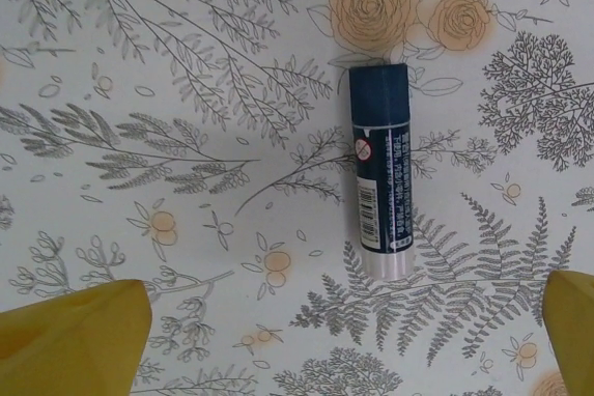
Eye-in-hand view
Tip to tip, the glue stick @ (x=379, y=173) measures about 0.10m.
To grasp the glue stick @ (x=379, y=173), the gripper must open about 0.02m.
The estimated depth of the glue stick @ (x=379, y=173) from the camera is 0.17m.
